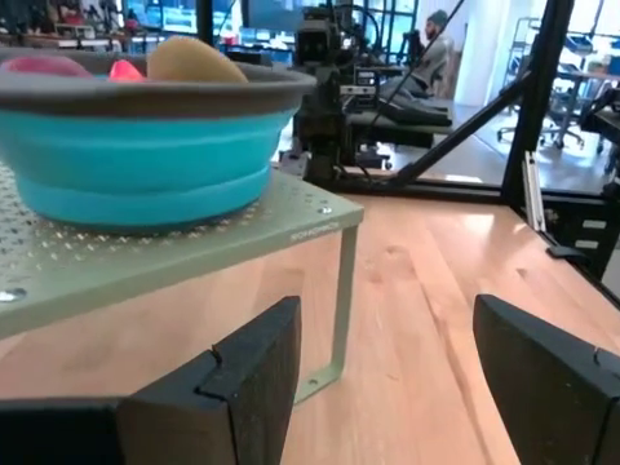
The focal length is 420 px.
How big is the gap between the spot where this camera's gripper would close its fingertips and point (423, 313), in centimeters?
35.0

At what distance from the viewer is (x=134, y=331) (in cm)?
39.6

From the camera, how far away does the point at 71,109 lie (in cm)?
16.5

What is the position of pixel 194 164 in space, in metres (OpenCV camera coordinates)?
(-0.054, -0.032, 0.202)

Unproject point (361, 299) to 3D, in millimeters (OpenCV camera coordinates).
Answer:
(57, 74, 459)

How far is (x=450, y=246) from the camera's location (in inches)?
23.30

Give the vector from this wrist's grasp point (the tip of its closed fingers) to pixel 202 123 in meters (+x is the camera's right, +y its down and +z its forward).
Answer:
(-0.066, -0.067, 0.078)

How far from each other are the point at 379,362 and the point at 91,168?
276 millimetres

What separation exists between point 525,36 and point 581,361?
5.609 metres

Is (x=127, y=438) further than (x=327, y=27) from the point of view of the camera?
No

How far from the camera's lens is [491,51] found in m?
4.758

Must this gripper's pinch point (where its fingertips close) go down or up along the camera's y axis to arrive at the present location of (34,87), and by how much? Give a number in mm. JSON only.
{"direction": "up", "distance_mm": 68}

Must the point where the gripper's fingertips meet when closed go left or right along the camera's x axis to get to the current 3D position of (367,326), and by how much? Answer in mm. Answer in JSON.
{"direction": "right", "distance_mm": 38}

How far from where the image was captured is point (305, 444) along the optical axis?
28.9 cm

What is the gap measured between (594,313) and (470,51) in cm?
519.5

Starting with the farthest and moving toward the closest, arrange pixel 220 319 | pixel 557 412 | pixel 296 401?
pixel 220 319, pixel 296 401, pixel 557 412

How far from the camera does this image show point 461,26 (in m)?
4.799

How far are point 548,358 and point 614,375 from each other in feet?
0.034

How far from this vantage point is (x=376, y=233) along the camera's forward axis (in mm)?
617

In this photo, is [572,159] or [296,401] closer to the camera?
[296,401]

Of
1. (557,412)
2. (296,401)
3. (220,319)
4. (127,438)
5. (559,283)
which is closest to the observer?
(127,438)

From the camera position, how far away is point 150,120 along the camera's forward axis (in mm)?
175

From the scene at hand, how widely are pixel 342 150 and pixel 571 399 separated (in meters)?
0.719

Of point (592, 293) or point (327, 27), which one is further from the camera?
point (327, 27)

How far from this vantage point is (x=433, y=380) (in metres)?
0.347

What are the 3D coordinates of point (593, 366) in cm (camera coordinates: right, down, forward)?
(4.6, 2.2, 6.4)

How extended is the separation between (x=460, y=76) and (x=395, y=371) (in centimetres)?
531.5
